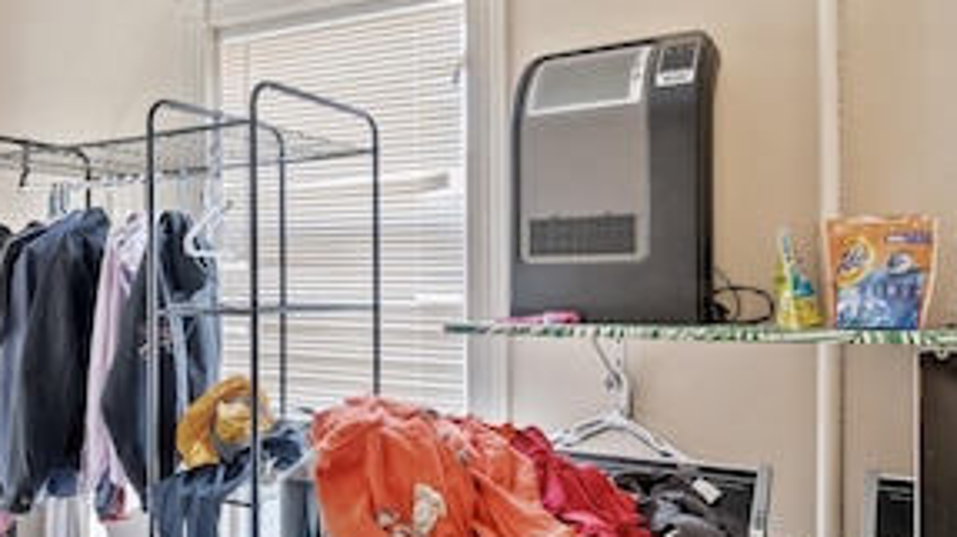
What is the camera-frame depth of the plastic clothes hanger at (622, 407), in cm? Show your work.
Edge pixels: (587, 337), (690, 462)
Real size across the view ≈ 37.4 cm
Apparent size = √((690 - 587)² + (462 - 337)²) = 162 px
Focal length ≈ 880 px
Depth = focal length · real size / apparent size = 880 · 37.4 / 162 = 203.2 cm
